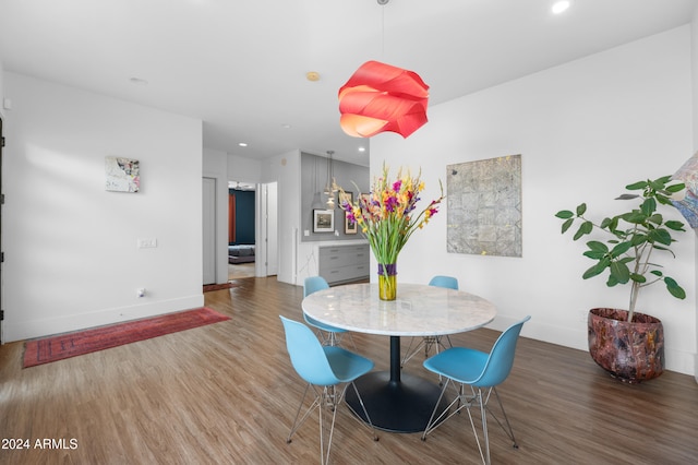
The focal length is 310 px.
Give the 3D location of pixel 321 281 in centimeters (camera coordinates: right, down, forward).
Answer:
(-27, 48, 301)

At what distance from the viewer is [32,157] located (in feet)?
11.4

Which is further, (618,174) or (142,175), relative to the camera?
(142,175)

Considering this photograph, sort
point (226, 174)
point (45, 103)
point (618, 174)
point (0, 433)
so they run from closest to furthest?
point (0, 433) → point (618, 174) → point (45, 103) → point (226, 174)

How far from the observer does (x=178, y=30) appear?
264 cm

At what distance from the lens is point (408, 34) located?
2.69m

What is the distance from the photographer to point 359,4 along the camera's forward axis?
233cm

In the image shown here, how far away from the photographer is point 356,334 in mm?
3781

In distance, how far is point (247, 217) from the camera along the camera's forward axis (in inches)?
482

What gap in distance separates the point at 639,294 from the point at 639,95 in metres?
1.84

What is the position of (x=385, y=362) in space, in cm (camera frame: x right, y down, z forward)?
(34, 123, 288)

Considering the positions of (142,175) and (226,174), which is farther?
(226,174)

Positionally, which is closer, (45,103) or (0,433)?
(0,433)

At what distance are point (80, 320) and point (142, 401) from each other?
7.56 ft

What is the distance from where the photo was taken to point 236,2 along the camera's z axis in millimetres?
2322

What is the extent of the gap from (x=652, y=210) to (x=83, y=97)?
6009 millimetres

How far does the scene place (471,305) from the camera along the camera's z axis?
2.10 meters

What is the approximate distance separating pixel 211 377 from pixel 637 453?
2.95 metres

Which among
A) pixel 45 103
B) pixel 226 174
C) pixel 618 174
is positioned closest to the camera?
pixel 618 174

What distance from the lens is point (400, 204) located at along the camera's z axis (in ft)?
6.83

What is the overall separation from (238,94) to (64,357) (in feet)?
11.2

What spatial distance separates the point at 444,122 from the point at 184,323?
4.39 m

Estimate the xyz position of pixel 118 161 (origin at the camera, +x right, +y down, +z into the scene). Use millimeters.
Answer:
(-3019, -935, 4008)
